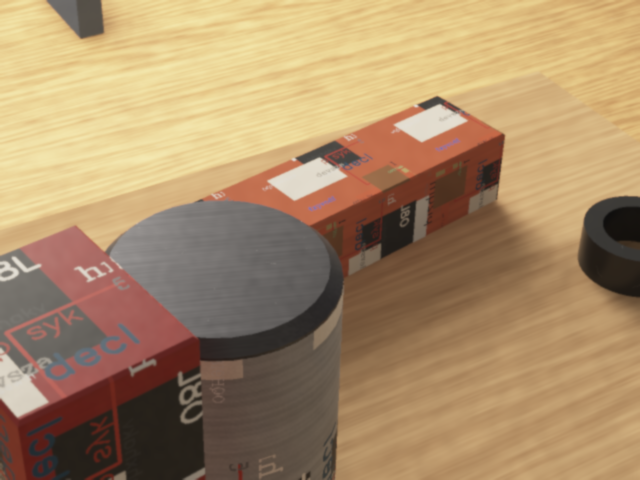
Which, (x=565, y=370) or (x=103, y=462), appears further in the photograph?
(x=565, y=370)

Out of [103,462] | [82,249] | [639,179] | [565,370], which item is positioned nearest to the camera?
[103,462]

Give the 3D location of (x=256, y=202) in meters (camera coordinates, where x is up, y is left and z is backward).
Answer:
(0.015, 0.026, -0.537)

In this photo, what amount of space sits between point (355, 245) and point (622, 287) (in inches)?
4.50

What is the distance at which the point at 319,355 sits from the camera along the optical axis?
14.87 inches

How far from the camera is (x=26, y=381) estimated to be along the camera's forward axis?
9.13 inches

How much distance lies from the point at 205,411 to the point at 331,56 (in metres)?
2.030

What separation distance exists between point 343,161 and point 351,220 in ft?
0.113

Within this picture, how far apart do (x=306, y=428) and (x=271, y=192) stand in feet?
0.564

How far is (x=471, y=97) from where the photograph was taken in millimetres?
681

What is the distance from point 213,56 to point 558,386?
1.908 m

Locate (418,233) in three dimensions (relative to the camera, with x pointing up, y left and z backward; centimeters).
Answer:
(0.3, -4.4, -57.7)

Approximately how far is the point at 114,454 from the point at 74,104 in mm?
2020

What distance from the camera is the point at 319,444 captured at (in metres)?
0.401

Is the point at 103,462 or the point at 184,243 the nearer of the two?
the point at 103,462

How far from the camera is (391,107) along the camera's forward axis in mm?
2224

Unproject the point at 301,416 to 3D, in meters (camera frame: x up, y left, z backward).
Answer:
(-0.052, 0.005, -0.385)

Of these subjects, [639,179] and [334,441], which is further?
[639,179]

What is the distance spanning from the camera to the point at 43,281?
25.5 cm

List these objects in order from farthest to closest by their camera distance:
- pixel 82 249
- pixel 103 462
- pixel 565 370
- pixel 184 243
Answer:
1. pixel 565 370
2. pixel 184 243
3. pixel 82 249
4. pixel 103 462

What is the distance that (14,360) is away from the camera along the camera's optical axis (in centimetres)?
23.6

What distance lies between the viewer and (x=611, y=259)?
54.6 centimetres

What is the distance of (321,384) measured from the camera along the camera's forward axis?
1.268 feet
